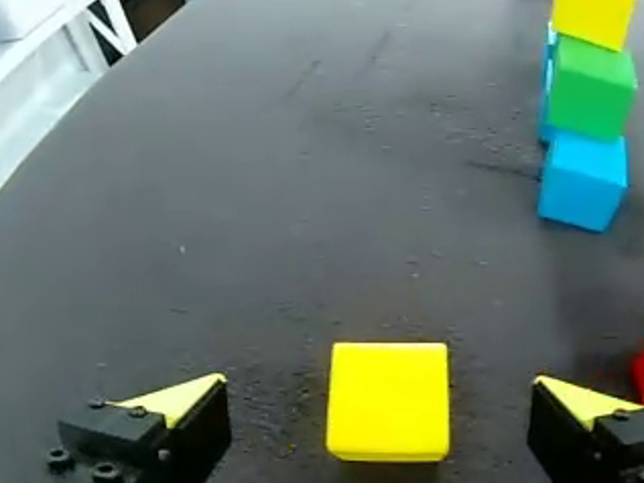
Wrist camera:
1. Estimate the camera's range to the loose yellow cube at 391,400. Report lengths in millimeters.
103
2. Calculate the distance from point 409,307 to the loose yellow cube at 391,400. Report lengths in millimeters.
50
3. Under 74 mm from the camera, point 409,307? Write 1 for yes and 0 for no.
0
